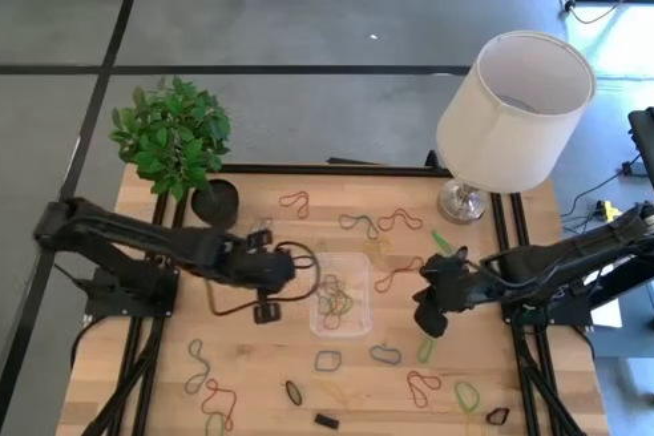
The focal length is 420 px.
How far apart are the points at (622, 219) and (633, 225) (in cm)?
1.7
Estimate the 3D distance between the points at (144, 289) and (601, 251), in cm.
86.1
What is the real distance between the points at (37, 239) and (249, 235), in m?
0.352
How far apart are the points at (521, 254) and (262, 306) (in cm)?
46.7
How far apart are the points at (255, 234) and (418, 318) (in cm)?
35.2
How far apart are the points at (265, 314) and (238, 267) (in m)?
0.135
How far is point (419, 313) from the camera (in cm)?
78.9
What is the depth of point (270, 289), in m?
0.814
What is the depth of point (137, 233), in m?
0.662
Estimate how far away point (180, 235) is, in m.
0.674
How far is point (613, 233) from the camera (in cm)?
67.5
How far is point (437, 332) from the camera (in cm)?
78.8
